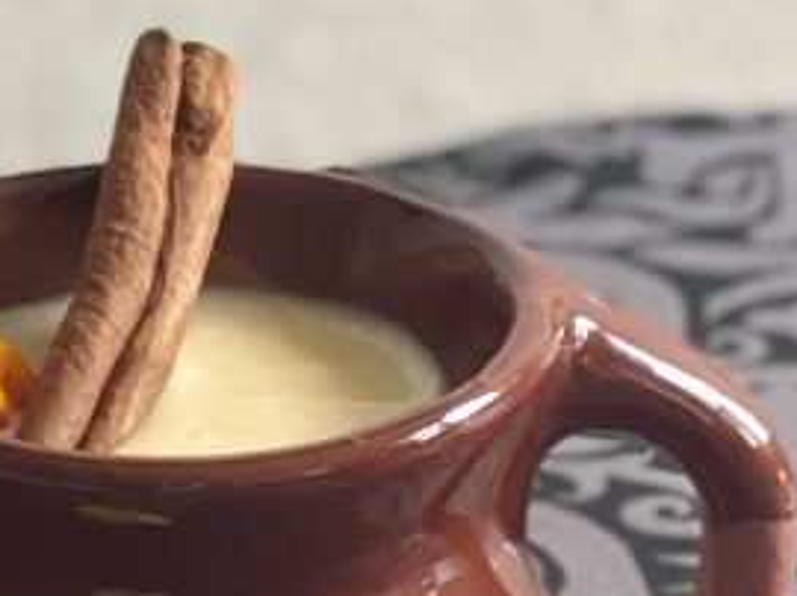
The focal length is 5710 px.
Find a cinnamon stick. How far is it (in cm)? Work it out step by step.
Position in the image: (113, 252)
Edge pixels: (57, 449), (169, 33)
Size in pixels = √((169 − 57)² + (449 − 33)²) = 431 px
True size ≈ 4.9 cm
Distance from the camera = focal length × true size / size in pixels = 5710 × 4.9 / 431 = 64.9 cm
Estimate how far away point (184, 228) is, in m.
0.654
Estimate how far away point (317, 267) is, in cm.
66.8
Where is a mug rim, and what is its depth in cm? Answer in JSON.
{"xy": [175, 470], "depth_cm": 60.5}
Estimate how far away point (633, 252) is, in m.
0.914
